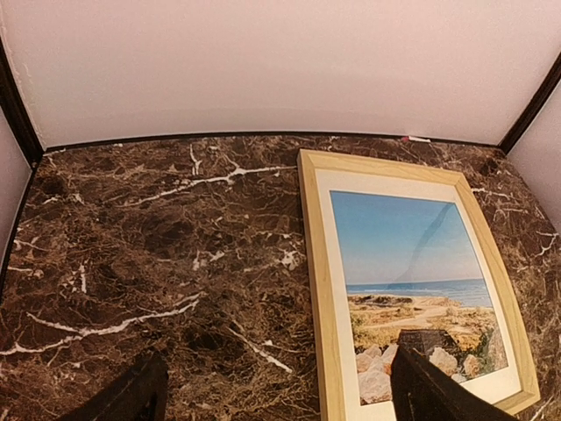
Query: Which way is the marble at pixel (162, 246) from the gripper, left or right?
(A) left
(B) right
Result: (A)
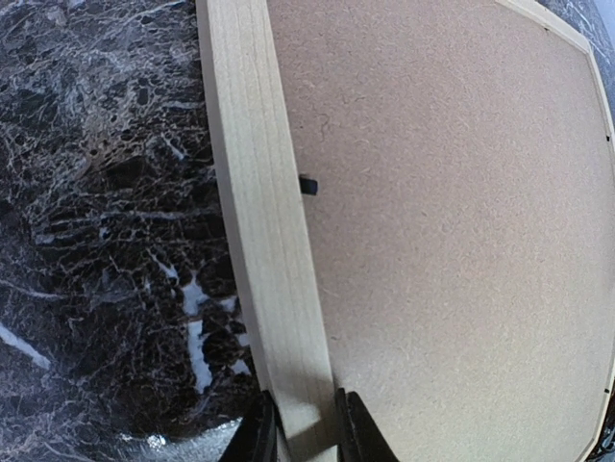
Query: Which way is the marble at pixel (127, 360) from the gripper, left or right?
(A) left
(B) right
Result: (A)
